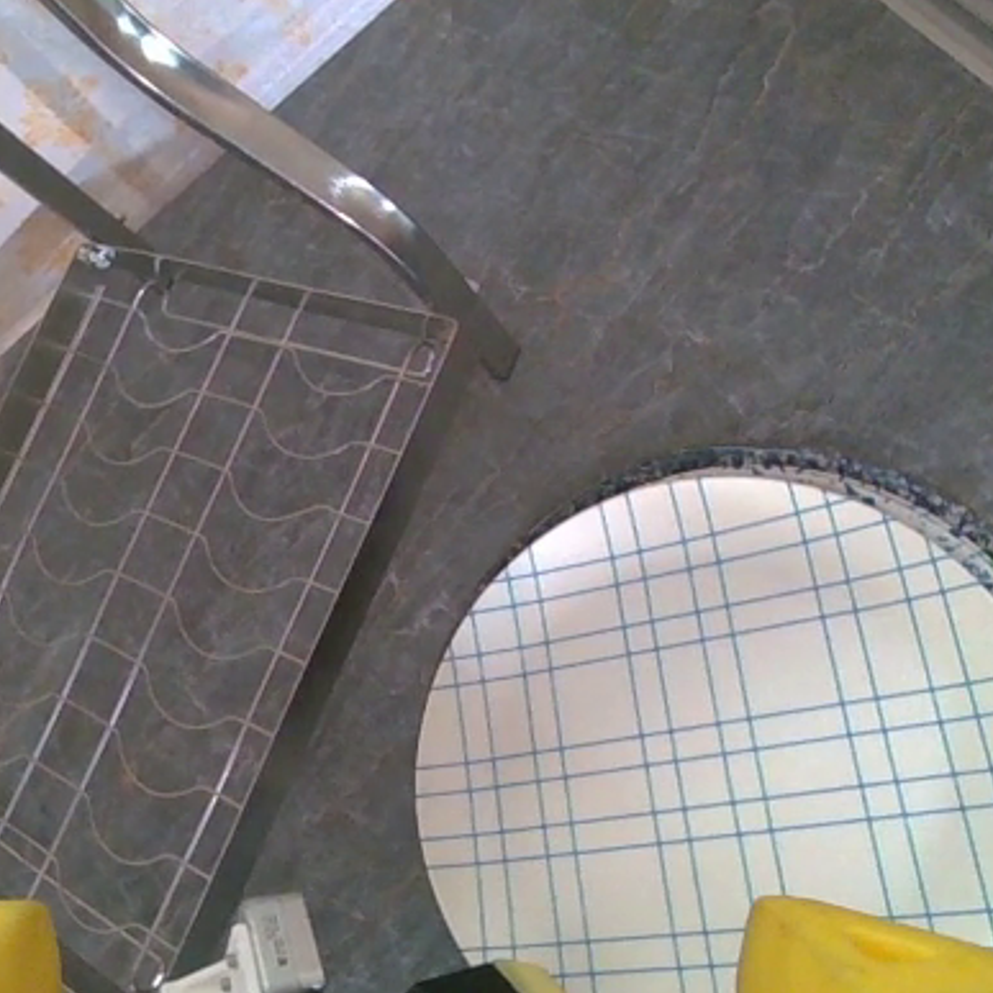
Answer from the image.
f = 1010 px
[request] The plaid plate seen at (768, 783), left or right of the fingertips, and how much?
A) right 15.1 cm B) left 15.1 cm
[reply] A
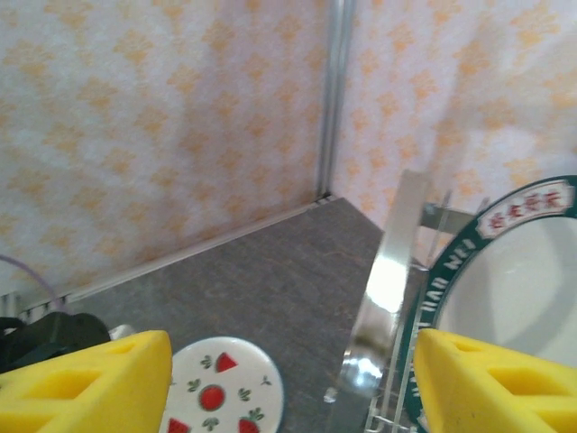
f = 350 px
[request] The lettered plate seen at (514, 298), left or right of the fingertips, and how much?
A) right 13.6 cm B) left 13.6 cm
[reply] A
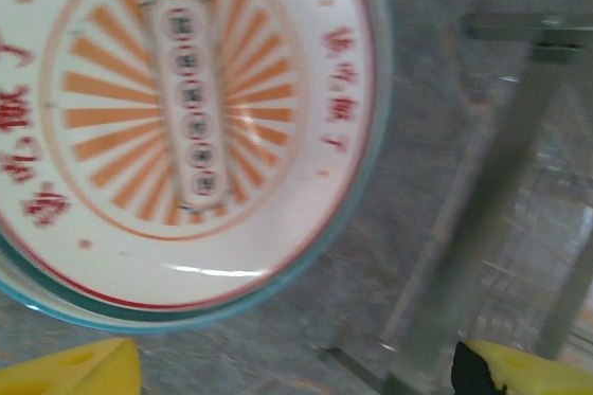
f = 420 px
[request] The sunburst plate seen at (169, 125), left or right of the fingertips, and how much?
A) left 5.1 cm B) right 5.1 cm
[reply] A
